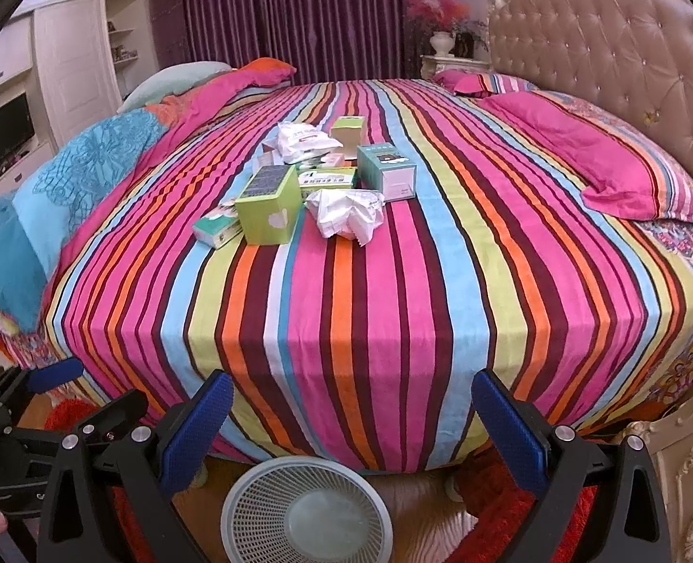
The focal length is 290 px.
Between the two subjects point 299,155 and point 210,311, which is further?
point 299,155

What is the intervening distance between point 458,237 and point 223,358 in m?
0.26

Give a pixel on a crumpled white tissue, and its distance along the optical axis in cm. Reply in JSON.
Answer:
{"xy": [347, 213], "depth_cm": 25.7}

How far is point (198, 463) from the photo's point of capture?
0.07 meters

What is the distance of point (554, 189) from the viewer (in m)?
0.35

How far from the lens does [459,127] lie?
0.57 meters

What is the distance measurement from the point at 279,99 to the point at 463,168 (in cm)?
96.8

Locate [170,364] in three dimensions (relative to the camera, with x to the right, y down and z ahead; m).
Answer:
(-0.181, 0.084, 0.252)

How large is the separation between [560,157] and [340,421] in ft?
2.08

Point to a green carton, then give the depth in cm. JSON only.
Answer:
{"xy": [267, 211], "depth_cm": 27.3}

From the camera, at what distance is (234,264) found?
0.28 meters

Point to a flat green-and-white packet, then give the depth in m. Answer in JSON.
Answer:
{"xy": [217, 230], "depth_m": 0.299}

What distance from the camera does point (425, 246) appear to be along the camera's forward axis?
276mm

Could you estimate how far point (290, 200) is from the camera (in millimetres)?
300

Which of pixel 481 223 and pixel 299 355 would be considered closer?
pixel 299 355

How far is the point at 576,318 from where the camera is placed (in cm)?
20.7

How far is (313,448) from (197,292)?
0.23 metres

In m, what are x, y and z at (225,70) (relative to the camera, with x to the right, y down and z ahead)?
(-0.510, -0.880, 0.907)

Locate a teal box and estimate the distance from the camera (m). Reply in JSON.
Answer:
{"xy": [388, 173], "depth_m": 0.309}

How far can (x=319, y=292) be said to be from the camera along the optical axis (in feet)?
0.83

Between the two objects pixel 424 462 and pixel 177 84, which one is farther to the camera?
pixel 177 84
